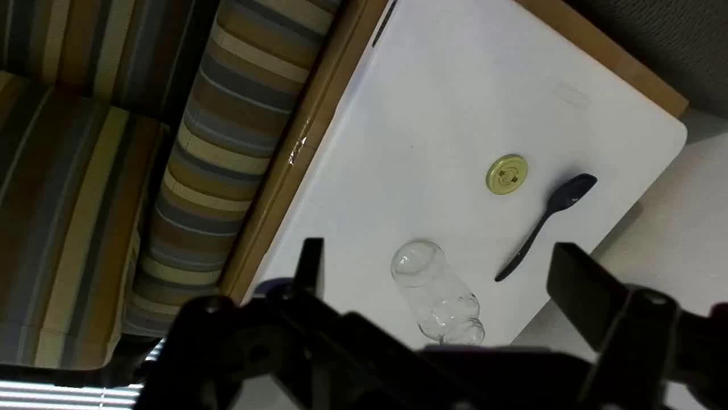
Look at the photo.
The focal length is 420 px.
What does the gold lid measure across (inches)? 2.6 inches
